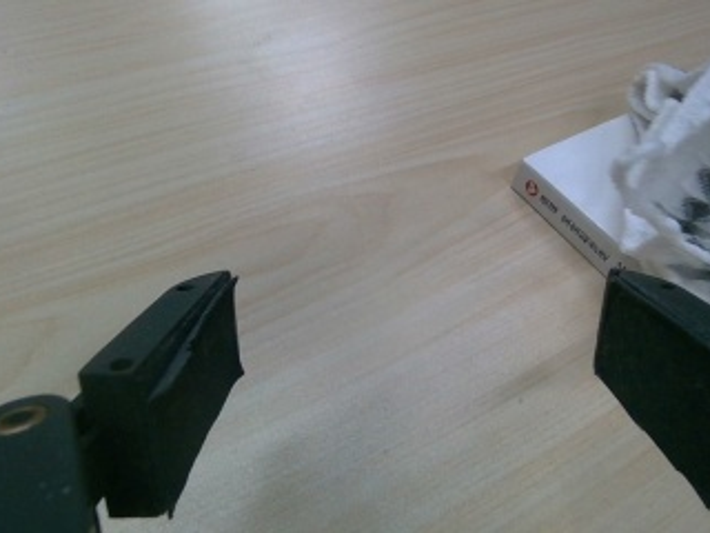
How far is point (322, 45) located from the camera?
0.25m

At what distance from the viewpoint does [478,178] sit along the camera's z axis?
0.659 feet

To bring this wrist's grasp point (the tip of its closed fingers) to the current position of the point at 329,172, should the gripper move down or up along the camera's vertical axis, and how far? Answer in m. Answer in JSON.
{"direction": "up", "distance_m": 0.045}

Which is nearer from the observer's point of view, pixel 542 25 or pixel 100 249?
pixel 100 249

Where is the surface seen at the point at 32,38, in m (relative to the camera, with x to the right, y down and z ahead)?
(-0.162, -0.114, 0.244)

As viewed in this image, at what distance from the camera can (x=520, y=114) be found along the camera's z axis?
0.23 metres

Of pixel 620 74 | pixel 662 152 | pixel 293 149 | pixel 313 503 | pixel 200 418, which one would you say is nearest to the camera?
pixel 200 418

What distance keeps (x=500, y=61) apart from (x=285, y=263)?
0.17 m

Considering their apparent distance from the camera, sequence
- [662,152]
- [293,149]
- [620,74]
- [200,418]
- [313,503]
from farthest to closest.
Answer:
[620,74] → [293,149] → [662,152] → [313,503] → [200,418]

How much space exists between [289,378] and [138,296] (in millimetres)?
59

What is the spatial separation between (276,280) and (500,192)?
99 millimetres

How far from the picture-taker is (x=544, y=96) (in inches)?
9.31

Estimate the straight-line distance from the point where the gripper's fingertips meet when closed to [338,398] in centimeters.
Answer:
5.0

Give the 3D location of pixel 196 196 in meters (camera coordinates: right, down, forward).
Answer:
(-0.062, -0.027, 0.188)

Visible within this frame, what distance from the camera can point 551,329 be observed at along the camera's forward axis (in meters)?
0.16

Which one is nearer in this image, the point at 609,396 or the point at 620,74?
the point at 609,396

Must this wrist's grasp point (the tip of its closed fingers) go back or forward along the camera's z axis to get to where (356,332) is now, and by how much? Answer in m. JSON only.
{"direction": "forward", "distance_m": 0.045}

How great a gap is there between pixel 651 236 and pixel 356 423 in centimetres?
12.0

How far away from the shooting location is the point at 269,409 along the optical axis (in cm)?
14.2

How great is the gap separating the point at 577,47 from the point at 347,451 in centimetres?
25.2

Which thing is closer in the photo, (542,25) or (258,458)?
(258,458)

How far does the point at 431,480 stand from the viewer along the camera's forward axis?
13.2cm

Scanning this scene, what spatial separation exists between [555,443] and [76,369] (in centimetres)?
14.5

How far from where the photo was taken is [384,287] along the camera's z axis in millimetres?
168

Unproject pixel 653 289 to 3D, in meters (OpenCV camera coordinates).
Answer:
(0.053, 0.004, 0.083)

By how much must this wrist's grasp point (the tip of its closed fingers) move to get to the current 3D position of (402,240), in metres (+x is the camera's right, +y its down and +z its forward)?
(0.004, -0.016, 0.068)

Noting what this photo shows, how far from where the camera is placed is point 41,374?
5.72 inches
